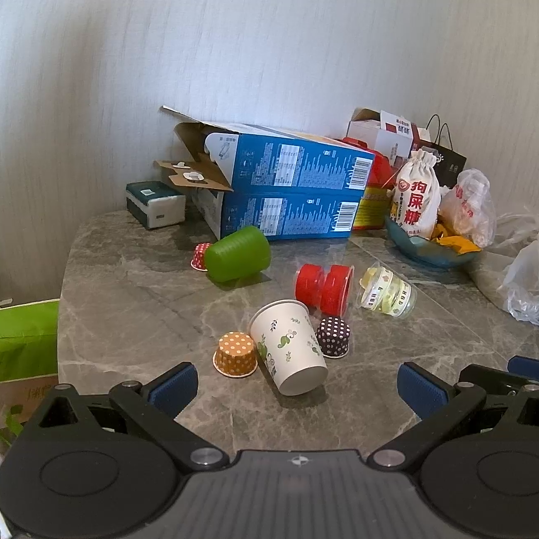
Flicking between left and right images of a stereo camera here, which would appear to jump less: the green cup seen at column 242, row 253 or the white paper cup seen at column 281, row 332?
the green cup
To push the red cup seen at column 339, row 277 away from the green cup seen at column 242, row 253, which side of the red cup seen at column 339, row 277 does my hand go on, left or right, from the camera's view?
left
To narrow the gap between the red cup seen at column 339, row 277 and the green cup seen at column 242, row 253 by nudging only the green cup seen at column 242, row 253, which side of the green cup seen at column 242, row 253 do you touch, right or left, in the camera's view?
left
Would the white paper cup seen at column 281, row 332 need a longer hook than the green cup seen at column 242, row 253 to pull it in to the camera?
no
